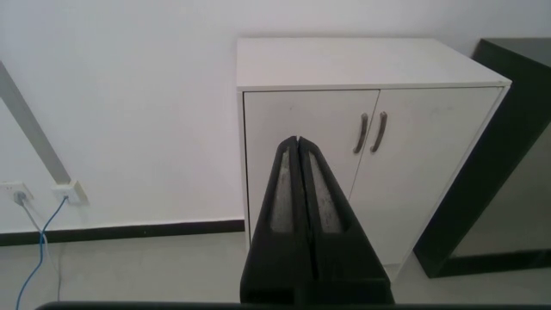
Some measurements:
> What's farther from the viewpoint: the surface at (237, 240) or the surface at (126, 79)?
the surface at (237, 240)
> Would the surface at (479, 163) be more than 110 centimetres from the camera in this shot? (yes/no)
no
> Roughly how far is the surface at (237, 240) from the surface at (23, 282) in the actual scene? A rough figure will do. Don't use digits.
eighty-four centimetres
> how far is the surface at (34, 201) from the surface at (31, 32) in real life
A rough figure will do. Don't use digits.
sixty-seven centimetres
